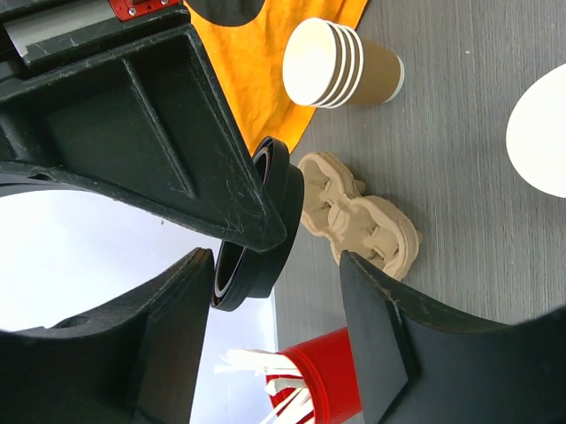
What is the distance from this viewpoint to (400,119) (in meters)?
0.434

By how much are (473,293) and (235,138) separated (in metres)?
0.356

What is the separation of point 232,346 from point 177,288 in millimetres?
671

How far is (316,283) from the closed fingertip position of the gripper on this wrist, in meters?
0.469

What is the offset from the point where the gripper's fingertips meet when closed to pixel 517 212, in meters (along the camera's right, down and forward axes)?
(0.230, -0.020, 0.184)

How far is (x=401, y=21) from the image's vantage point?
420mm

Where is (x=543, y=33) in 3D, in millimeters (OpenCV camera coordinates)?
(230, -160, 304)

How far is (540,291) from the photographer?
0.323 meters

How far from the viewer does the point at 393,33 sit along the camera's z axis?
1.409ft

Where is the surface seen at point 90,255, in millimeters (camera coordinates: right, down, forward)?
(-321, 70, 573)

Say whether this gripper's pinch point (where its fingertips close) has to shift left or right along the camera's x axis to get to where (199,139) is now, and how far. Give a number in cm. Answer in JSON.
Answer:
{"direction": "left", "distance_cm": 2.6}

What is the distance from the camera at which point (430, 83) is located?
1.301ft

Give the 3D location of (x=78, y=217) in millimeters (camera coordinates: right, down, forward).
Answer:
(-335, 6, 561)

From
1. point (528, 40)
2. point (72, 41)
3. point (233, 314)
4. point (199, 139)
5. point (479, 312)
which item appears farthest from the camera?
point (233, 314)

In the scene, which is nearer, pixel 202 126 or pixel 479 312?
pixel 202 126

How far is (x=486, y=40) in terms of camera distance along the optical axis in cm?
34.2

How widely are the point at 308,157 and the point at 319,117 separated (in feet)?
0.351

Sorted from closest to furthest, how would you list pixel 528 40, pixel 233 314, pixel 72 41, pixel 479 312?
pixel 72 41
pixel 528 40
pixel 479 312
pixel 233 314

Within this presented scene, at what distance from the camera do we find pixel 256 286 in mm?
148

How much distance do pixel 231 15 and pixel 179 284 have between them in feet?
1.514

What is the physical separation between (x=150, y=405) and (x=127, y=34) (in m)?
0.102

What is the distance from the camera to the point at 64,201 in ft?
1.806

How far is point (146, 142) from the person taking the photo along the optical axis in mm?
117

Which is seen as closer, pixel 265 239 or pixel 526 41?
pixel 265 239

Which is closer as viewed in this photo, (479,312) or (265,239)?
(265,239)

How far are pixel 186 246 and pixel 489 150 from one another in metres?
0.516

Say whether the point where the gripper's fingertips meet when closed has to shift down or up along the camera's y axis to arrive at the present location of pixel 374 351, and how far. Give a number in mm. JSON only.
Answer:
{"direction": "down", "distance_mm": 21}
